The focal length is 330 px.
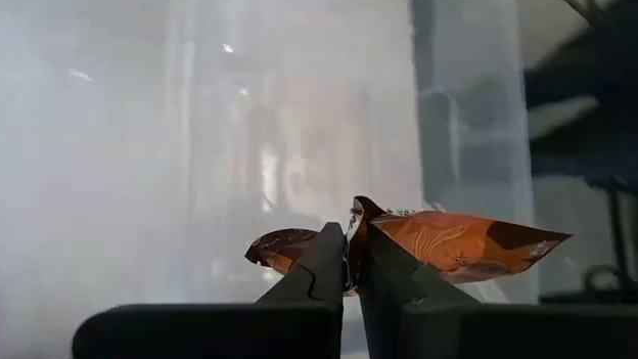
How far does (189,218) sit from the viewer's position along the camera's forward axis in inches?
11.08

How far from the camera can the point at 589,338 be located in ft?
0.116

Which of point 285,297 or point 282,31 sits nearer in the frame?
point 285,297

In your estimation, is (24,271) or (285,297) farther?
(24,271)

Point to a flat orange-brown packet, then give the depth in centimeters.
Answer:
(439,245), 11.5 centimeters

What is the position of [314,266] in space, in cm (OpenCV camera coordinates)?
(-0.1, 1.9, 7.3)

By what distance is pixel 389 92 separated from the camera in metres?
0.340

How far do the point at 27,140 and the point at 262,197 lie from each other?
0.187m

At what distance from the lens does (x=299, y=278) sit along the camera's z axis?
0.068m

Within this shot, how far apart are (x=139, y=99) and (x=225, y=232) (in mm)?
134

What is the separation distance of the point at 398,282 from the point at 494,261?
0.242 feet

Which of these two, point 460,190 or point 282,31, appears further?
point 460,190

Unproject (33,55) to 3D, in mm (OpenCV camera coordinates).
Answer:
(-227, -98, 261)

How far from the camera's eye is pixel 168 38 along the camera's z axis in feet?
0.947

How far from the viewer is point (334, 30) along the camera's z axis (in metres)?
0.330

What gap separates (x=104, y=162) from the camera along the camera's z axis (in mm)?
268

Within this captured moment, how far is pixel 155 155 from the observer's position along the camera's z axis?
0.278 metres

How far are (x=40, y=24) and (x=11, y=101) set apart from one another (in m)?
0.067
